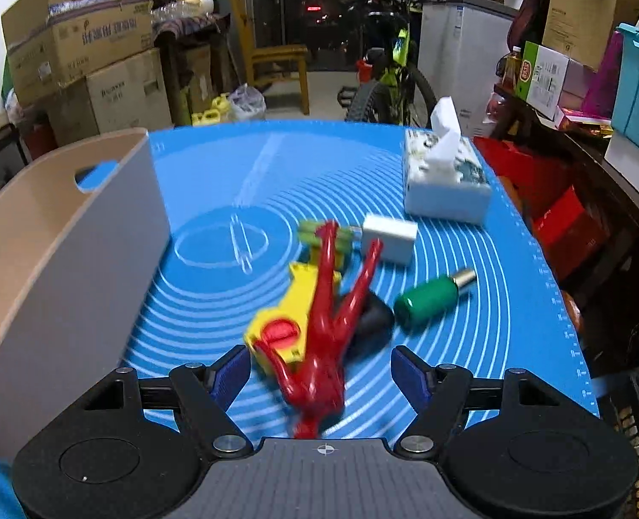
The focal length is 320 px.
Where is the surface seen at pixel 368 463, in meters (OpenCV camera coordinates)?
(0.009, 0.038, 0.050)

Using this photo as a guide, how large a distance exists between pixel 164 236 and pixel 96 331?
0.459 feet

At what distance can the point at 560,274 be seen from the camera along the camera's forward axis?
0.680 meters

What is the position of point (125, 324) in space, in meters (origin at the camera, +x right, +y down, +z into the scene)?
(-0.153, 0.048, 0.212)

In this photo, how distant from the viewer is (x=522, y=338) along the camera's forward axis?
22.1 cm

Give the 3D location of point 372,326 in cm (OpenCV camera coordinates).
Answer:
(3.6, 4.6, 21.3)

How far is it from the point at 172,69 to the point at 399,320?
1301 mm

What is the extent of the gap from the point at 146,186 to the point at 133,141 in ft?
0.211

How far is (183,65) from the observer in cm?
114.2

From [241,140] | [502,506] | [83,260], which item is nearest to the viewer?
[502,506]

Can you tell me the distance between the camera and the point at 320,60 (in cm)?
268.8

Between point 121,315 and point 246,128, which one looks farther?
point 246,128

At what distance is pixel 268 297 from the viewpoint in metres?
0.261

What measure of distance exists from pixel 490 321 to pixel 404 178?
195mm

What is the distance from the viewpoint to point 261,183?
0.392 metres

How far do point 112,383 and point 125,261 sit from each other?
0.171 metres

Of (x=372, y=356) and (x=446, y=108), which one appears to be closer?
(x=372, y=356)

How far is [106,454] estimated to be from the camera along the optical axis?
4.3 centimetres

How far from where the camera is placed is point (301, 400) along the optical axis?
0.516 feet

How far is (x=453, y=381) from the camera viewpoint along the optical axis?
8.1 cm

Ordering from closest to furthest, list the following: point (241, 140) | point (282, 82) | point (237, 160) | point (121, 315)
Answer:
point (121, 315)
point (237, 160)
point (241, 140)
point (282, 82)

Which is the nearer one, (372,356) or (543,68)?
(372,356)

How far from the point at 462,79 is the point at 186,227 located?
134.1 centimetres
